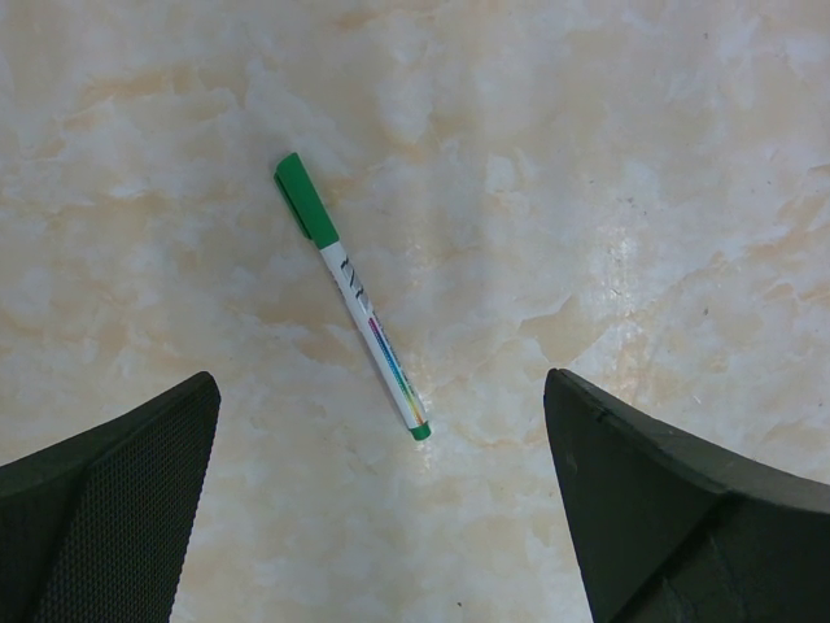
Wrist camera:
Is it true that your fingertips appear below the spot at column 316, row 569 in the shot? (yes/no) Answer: No
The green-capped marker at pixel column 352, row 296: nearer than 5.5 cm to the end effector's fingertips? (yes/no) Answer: No
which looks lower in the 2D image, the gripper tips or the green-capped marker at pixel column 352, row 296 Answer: The gripper tips
